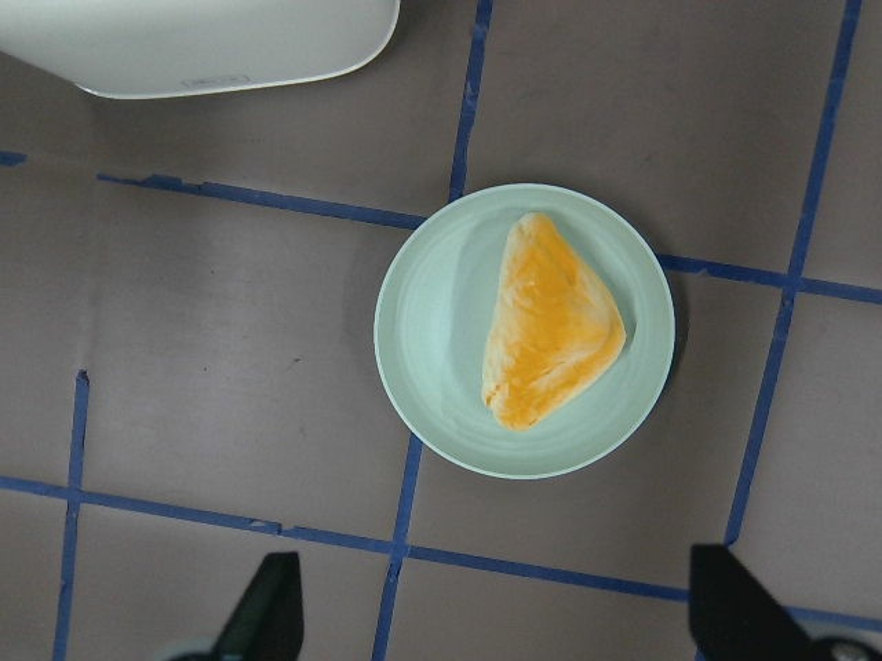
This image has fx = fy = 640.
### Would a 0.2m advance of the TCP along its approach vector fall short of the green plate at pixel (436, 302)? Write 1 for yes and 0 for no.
1

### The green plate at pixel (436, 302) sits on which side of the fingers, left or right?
left

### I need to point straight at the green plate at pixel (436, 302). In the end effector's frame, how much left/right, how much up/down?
0.018m to the left, then 0.046m up

